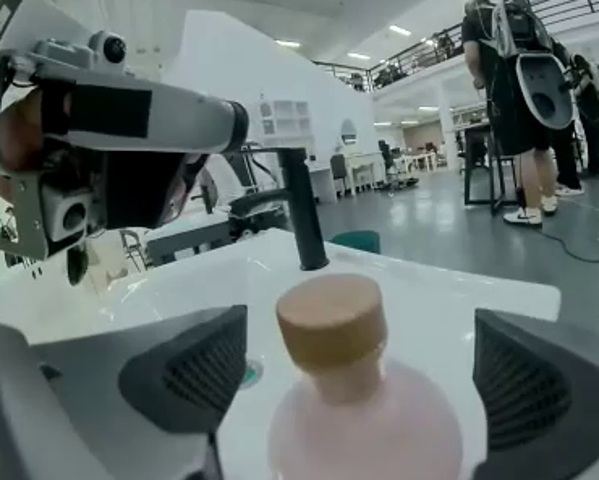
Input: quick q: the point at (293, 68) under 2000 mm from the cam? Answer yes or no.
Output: No.
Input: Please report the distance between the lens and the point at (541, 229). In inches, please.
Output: The depth is 44.1 in.
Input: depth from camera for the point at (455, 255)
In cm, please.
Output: It's 124.9 cm away.
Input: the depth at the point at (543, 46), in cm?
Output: 66.4 cm.
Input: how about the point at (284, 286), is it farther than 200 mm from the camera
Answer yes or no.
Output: Yes.
